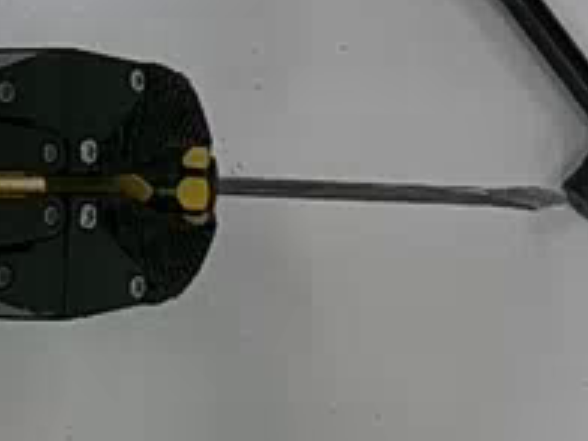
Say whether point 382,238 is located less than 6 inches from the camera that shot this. No.
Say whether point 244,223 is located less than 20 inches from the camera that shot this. Yes.
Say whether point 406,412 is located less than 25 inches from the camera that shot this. Yes.
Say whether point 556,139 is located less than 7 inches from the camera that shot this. No.
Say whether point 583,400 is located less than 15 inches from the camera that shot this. Yes.
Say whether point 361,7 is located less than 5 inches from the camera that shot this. No.
